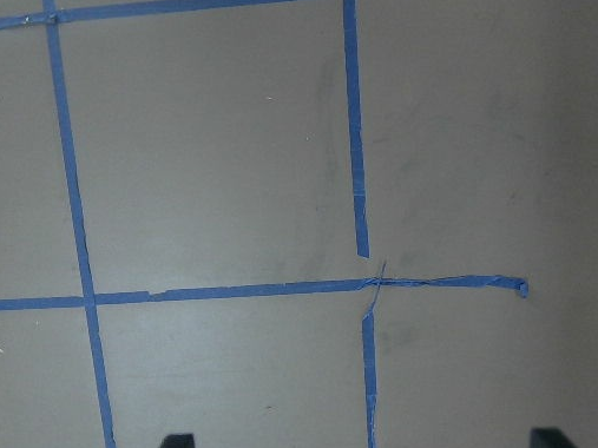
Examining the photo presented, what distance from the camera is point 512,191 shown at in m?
0.440

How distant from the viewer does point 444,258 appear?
0.453 meters

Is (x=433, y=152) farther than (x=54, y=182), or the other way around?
(x=54, y=182)

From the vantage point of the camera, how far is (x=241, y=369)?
0.485 m

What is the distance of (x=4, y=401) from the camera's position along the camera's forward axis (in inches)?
20.14

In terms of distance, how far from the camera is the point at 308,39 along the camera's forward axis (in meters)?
0.438

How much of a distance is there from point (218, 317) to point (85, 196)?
15.4 cm

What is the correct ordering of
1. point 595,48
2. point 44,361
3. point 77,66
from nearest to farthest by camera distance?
1. point 595,48
2. point 77,66
3. point 44,361

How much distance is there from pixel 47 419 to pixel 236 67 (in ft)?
1.193

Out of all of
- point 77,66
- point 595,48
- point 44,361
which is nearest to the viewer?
point 595,48

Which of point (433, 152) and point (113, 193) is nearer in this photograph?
point (433, 152)

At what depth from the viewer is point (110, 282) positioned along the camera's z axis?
484mm

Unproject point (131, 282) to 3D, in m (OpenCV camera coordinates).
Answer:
(-0.146, 0.051, 0.482)

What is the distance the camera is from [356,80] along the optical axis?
43.9 centimetres

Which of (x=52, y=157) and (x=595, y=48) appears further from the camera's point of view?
(x=52, y=157)

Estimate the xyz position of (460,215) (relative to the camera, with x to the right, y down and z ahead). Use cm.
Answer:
(13.3, -0.7, 44.6)

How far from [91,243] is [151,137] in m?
0.107

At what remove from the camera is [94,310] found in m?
0.489

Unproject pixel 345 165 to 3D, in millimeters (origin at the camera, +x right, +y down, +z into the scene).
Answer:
(38, -48, 450)

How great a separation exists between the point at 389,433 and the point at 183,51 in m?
0.371

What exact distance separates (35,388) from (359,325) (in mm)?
303

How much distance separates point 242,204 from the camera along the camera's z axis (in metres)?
0.463

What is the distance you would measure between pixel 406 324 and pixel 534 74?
226 millimetres
